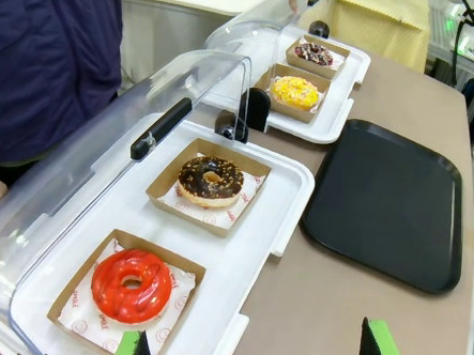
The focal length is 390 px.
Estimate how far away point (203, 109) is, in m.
0.690
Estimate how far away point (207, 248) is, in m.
0.509
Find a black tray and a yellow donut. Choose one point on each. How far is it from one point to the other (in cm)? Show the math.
Black tray: at (383, 209), depth ≈ 59.5 cm
Yellow donut: at (293, 91), depth ≈ 72.2 cm
Gap in the image plane ≈ 26.3 cm
Depth gap = 72.2 - 59.5 = 12.7 cm
Distance = √(gap in the image plane² + depth gap²) = √(26.3² + 12.7²) = 29.2 cm
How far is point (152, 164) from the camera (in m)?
0.593
